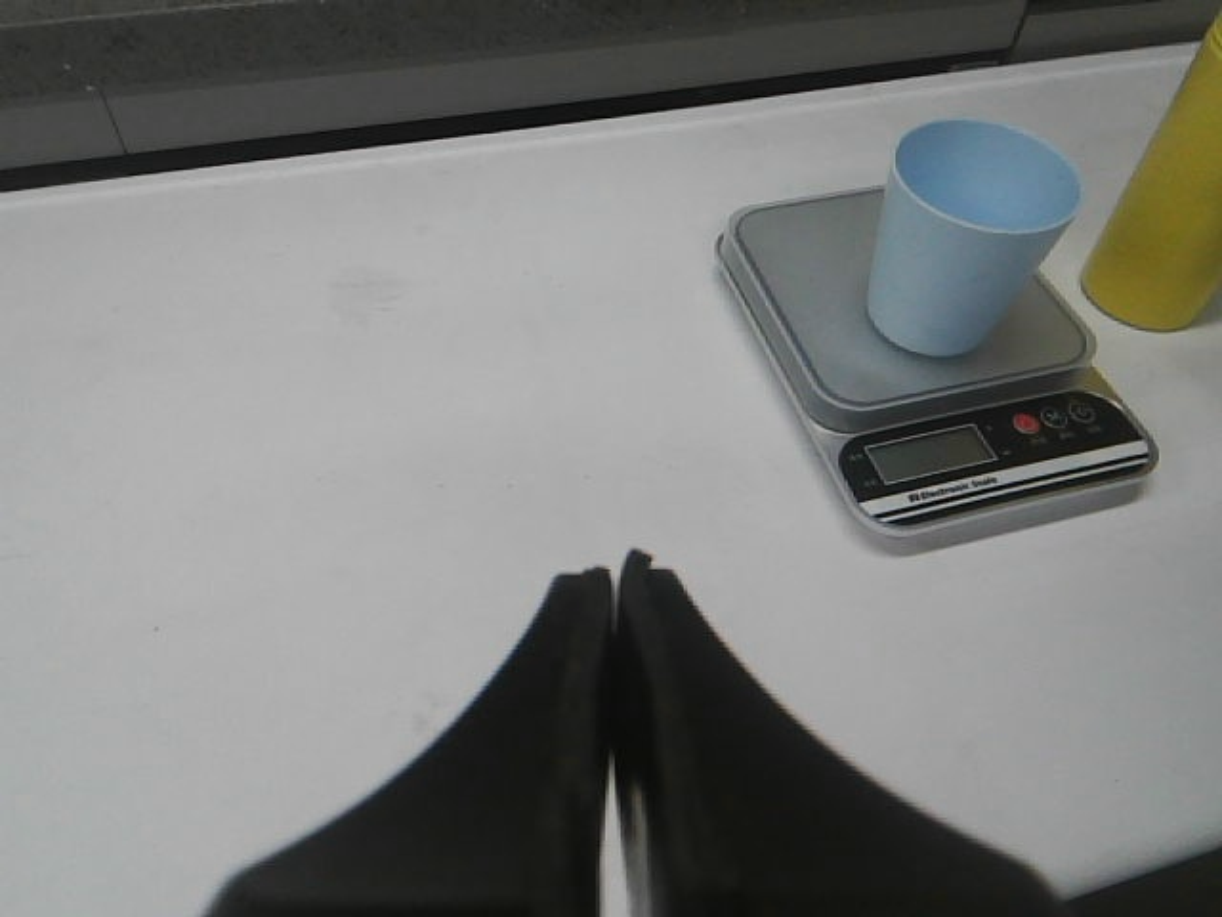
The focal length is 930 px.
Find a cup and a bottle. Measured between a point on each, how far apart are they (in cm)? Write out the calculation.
Cup: pixel (982, 195), depth ≈ 41.9 cm
Bottle: pixel (1152, 276), depth ≈ 47.9 cm
Offset in the image plane ≈ 11.2 cm
Depth offset = 47.9 - 41.9 = 6.0 cm
Distance = √(offset in the image plane² + depth offset²) = √(11.2² + 6.0²) = 12.7 cm
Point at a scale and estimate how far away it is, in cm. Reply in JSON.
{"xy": [930, 444], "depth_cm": 41.9}
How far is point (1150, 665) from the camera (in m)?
0.374
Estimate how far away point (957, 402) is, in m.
0.425
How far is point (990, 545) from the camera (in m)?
0.409
